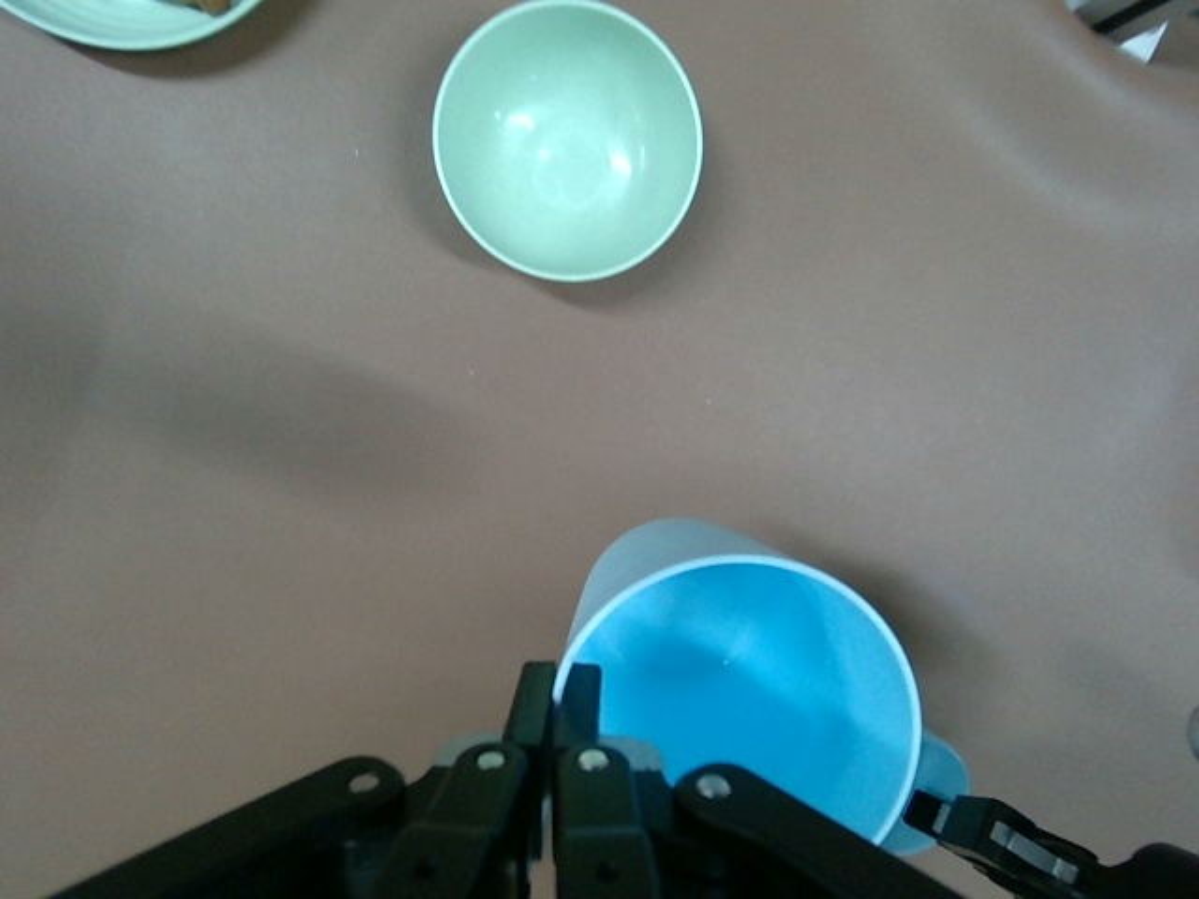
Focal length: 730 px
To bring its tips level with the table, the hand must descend 284 mm.
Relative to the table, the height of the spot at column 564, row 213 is 15 mm.
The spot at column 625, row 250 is 43 mm above the table.
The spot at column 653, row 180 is 30 mm above the table.
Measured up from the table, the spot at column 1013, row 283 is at 0 mm.
